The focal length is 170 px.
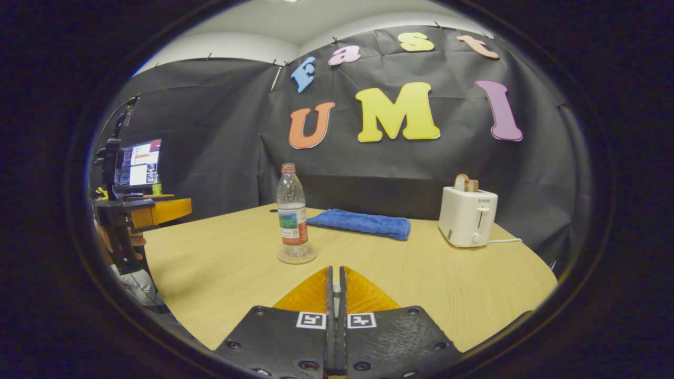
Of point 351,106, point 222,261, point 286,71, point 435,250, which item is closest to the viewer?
point 222,261

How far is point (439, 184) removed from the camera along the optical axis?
0.560m

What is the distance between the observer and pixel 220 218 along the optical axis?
0.631 m

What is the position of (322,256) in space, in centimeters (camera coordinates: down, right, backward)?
(16.4, -3.7, -36.2)

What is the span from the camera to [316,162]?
2.841 ft

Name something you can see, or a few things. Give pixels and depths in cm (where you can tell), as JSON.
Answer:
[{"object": "round coaster", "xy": [296, 256], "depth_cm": 34.8}, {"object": "folded blue towel", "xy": [363, 223], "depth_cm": 54.2}, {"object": "clear water bottle", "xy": [292, 216]}, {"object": "white toaster", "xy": [467, 217], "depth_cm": 32.8}]

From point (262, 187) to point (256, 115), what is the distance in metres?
0.639

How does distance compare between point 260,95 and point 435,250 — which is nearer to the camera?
point 435,250

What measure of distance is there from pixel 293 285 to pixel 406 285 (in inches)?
7.73

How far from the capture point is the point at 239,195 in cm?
102.3

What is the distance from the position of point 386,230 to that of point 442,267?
227mm

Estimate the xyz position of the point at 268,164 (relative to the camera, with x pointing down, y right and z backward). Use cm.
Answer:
(-22.8, -48.3, -106.6)

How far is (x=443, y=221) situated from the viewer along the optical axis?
48.2 cm

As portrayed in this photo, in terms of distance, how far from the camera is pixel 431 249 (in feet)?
1.208

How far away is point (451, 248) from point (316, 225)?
1.474 feet

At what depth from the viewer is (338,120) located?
786 mm

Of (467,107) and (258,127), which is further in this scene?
(258,127)

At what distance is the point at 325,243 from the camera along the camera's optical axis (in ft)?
1.433
